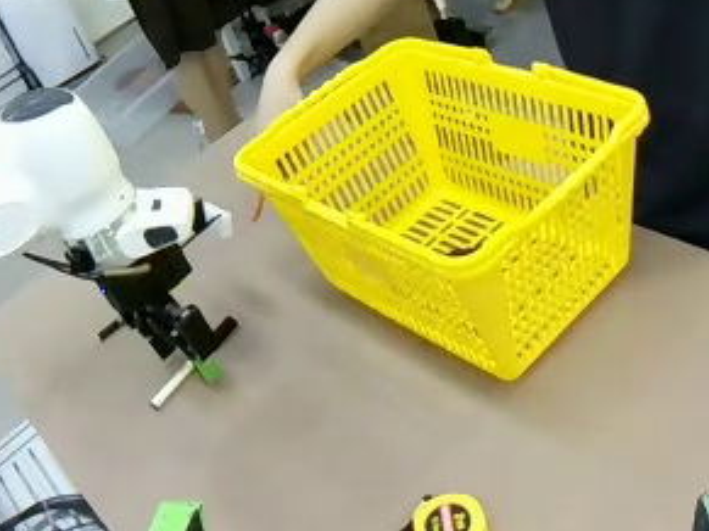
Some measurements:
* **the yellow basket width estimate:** 36.8 cm
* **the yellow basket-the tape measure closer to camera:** the tape measure
